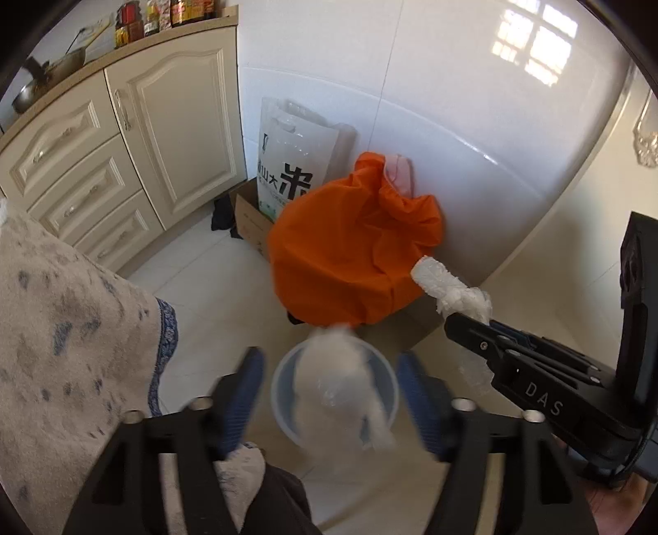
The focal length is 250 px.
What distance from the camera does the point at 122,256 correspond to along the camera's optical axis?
0.699 meters

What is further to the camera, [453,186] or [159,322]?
[453,186]

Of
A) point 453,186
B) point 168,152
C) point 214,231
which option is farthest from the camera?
point 214,231

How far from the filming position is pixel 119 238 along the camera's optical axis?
64.7 centimetres

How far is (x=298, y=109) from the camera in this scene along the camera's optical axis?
553mm

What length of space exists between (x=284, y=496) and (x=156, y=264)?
0.950m

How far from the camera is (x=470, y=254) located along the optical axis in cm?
52.8

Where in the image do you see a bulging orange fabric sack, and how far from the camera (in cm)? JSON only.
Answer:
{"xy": [358, 247], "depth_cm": 52.4}

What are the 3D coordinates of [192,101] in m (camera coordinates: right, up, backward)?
(-0.420, 0.571, -0.542)

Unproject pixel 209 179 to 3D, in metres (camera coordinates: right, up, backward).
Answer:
(-0.460, 0.414, -0.843)

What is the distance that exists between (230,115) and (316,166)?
0.479 metres

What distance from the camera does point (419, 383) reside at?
0.301 feet

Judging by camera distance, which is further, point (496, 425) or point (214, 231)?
point (214, 231)

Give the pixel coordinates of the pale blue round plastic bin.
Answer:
(288,366)

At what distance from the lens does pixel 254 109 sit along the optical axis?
66.3 cm

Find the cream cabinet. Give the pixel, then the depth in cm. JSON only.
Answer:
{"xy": [177, 124], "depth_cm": 56.5}

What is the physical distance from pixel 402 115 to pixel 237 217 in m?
0.628

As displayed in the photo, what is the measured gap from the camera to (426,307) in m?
0.767

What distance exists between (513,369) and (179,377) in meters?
0.838

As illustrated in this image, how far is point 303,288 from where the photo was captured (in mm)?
496

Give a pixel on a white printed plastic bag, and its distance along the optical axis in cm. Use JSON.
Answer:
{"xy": [288, 165], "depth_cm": 56.3}

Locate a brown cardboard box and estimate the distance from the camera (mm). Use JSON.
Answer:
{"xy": [249, 218], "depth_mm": 783}
